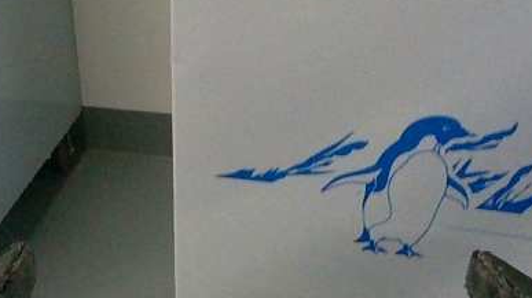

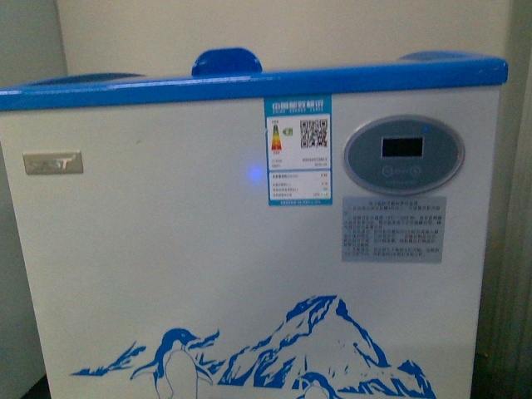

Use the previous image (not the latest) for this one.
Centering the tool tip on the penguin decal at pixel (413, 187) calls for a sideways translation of 0.149 m right.
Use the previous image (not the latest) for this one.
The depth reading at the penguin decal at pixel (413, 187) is 0.401 m.
